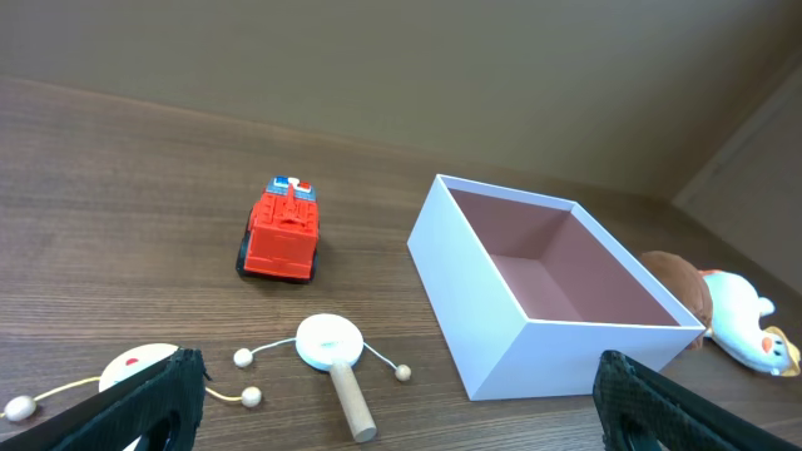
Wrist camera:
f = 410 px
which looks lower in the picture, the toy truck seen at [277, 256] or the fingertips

the fingertips

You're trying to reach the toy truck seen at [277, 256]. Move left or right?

left

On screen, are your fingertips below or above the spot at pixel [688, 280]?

below

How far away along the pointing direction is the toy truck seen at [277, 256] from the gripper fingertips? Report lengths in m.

0.195 m

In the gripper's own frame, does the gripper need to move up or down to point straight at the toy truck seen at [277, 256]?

down

